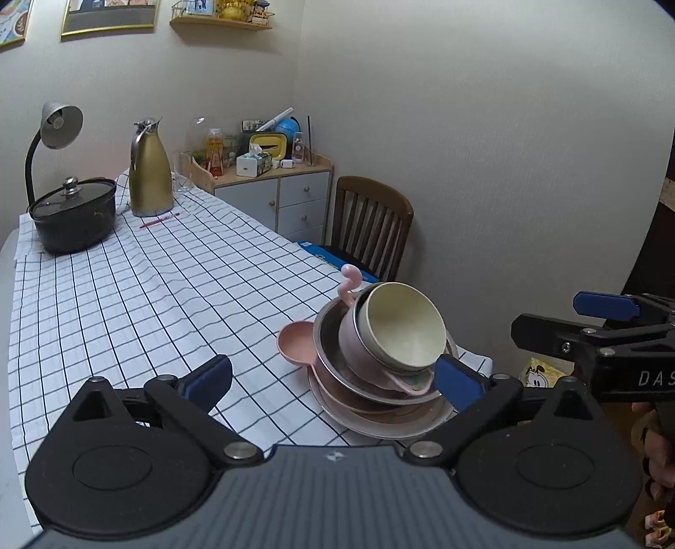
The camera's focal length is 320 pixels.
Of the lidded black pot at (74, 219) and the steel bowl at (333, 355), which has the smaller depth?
The steel bowl
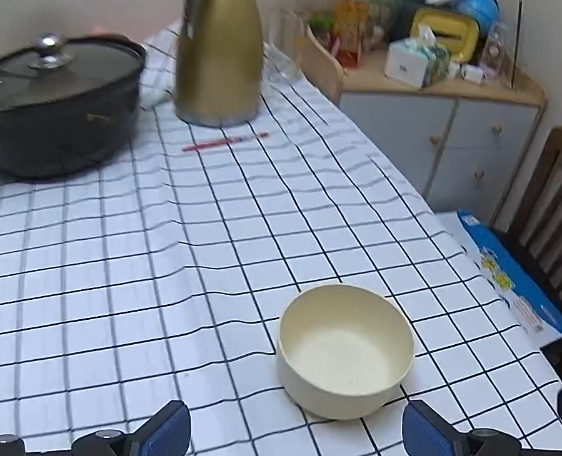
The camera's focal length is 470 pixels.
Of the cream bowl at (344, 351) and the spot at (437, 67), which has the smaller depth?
The cream bowl at (344, 351)
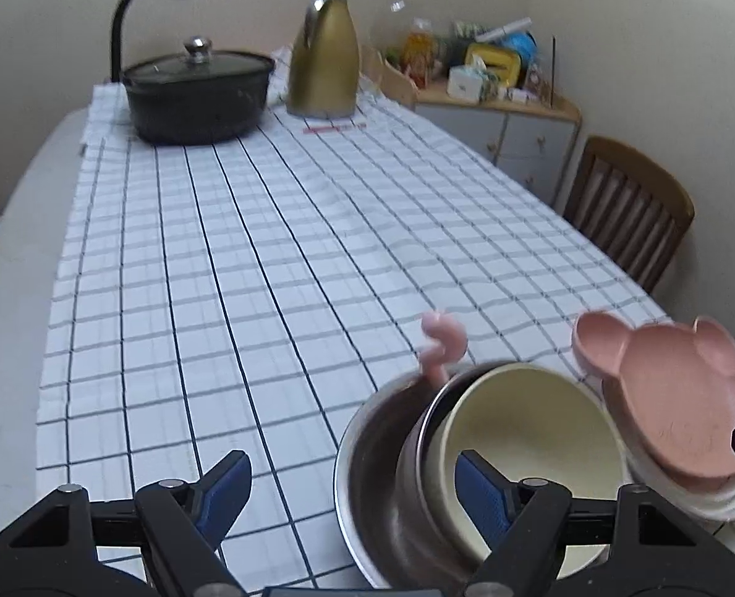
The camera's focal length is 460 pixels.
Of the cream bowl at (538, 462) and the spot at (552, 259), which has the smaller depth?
The cream bowl at (538, 462)
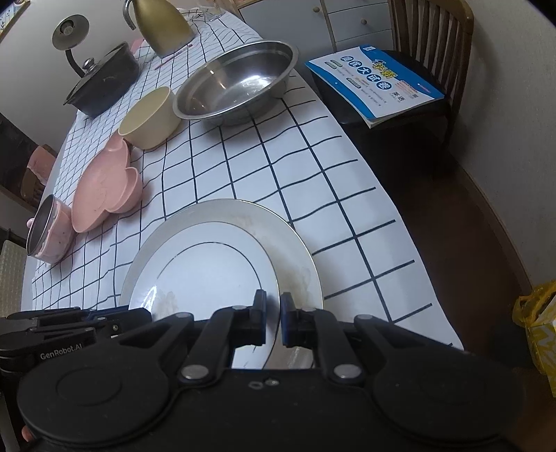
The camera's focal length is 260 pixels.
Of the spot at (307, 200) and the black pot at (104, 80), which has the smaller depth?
The spot at (307, 200)
